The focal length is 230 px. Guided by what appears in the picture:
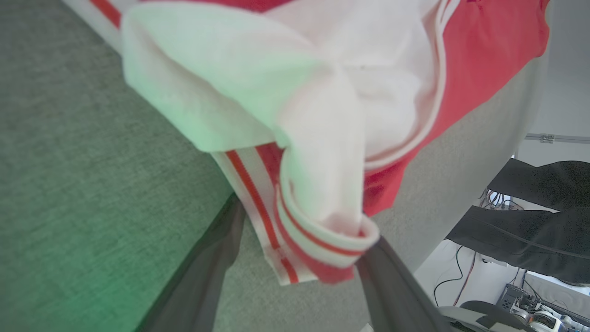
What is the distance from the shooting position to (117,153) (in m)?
0.075

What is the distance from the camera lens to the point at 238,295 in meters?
0.111

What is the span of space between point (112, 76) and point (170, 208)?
49 millimetres

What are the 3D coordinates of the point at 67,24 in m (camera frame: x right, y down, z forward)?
(-0.067, -0.040, 0.063)

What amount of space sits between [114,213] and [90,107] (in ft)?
0.119

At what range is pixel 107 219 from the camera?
7.7 cm

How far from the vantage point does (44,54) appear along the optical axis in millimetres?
62

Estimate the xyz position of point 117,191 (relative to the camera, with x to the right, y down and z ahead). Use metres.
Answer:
(-0.061, 0.011, 0.077)

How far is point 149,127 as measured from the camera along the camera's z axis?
0.078m

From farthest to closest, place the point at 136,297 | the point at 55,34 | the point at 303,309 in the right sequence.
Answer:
the point at 303,309 → the point at 136,297 → the point at 55,34

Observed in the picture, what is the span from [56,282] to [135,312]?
0.030 metres

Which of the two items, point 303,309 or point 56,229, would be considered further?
point 303,309

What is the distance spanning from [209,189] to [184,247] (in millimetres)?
26

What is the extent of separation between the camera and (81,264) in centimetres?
7.6

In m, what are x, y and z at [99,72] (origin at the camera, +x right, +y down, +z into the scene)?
(-0.061, -0.027, 0.069)

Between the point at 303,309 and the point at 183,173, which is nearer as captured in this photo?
the point at 183,173

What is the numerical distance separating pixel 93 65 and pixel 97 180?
0.121 feet

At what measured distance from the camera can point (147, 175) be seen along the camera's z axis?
0.080 metres

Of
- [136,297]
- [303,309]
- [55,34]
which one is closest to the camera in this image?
[55,34]

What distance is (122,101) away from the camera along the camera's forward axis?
2.87 inches

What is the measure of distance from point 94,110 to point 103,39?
22 mm

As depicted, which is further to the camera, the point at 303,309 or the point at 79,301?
the point at 303,309

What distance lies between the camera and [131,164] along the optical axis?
7.7cm
